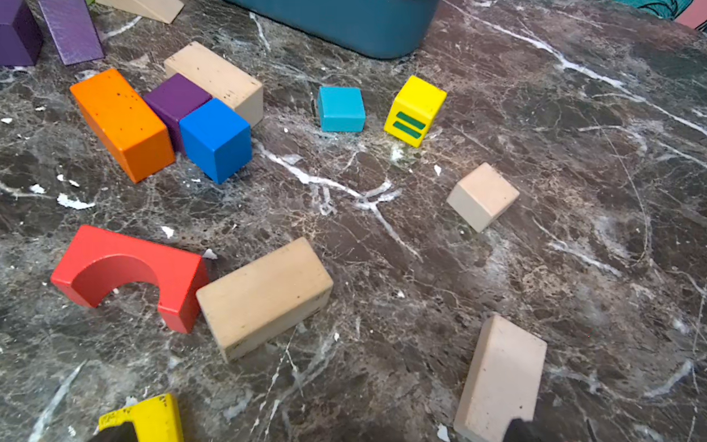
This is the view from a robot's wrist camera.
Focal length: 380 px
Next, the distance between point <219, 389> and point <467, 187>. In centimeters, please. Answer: 18.0
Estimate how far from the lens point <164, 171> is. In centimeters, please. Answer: 23.0
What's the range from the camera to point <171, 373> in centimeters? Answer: 17.5
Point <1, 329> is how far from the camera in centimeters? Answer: 16.7
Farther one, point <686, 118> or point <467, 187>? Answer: point <686, 118>
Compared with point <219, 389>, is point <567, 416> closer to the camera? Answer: No
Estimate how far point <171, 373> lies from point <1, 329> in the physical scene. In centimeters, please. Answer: 8.5
